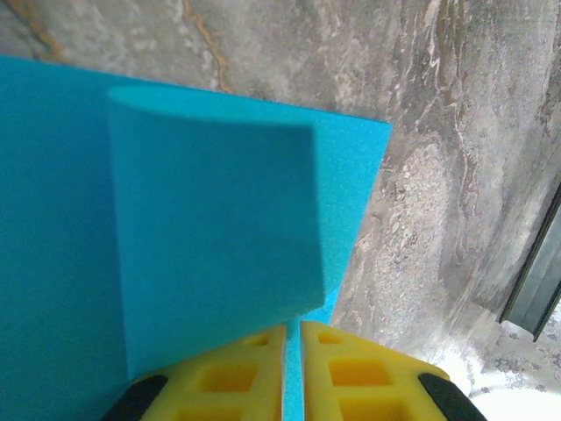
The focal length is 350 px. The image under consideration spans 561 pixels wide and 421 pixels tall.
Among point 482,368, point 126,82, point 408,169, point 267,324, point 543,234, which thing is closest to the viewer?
point 126,82

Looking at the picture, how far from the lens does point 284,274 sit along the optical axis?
0.272 ft

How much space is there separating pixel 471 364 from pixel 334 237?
446mm

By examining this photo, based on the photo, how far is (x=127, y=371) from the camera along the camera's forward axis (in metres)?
0.062

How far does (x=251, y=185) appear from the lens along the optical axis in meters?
0.066

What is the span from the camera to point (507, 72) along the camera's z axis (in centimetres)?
13.4

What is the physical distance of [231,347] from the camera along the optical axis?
2.91 inches

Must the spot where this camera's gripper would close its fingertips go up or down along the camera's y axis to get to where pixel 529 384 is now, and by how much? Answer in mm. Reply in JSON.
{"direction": "down", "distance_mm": 257}

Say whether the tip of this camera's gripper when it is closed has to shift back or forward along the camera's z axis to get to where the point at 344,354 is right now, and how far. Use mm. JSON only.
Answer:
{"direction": "back", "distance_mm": 23}

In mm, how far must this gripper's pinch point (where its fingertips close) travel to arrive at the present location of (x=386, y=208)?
49

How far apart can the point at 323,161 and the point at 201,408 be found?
0.174 ft

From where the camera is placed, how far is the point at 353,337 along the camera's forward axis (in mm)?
78

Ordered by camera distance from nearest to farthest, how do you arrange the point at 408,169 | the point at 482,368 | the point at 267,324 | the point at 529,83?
the point at 267,324
the point at 408,169
the point at 529,83
the point at 482,368

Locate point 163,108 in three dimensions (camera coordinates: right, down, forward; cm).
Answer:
(-1.7, -1.5, 4.9)

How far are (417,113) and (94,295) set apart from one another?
9.1 centimetres

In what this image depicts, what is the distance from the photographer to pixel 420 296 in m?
0.168

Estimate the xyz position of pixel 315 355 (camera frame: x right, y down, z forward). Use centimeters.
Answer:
(0.6, 2.9, 6.9)

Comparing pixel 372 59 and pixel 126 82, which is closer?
pixel 126 82

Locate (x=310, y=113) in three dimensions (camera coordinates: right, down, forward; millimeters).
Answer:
(5, -19, 68)

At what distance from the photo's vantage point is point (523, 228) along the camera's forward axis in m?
0.305

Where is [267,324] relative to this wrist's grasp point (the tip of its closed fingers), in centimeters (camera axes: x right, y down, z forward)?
(-0.6, -0.7, -0.7)

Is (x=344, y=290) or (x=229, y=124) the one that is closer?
(x=229, y=124)

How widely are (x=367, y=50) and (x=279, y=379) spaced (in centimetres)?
6.9

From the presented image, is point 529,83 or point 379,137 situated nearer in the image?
point 379,137

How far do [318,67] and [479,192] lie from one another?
0.140 m

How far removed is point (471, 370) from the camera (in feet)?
1.505
